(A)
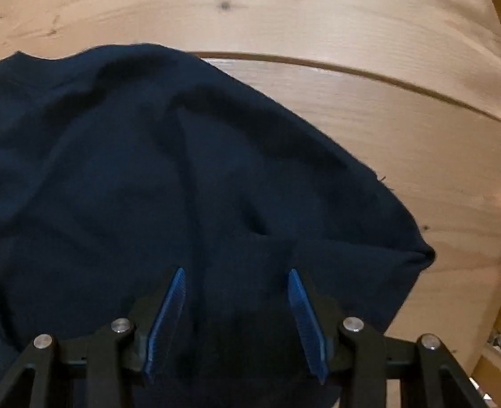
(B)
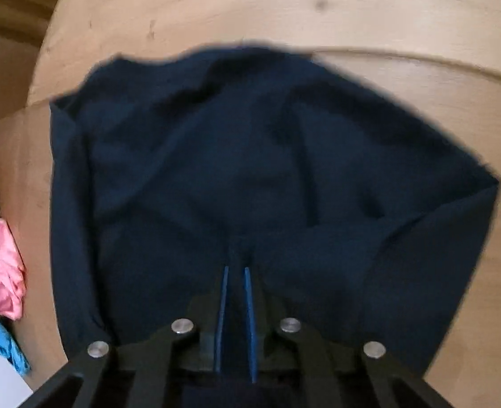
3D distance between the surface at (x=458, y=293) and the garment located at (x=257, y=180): 11.7cm.
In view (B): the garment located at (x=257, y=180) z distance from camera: 13.7cm.
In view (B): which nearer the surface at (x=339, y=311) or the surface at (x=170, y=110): The surface at (x=339, y=311).
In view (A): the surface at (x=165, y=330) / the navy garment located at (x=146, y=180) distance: 7.9cm.
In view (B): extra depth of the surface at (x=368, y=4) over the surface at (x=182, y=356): 3.6cm.
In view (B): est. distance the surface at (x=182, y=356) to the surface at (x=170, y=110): 13.7cm.
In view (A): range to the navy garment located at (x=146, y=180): 13.4cm.
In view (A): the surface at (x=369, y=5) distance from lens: 13.0cm.
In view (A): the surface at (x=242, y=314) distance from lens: 12.9cm.
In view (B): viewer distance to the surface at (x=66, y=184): 17.7cm.
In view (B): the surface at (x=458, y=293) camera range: 10.0cm.
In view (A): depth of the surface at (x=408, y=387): 6.1cm.
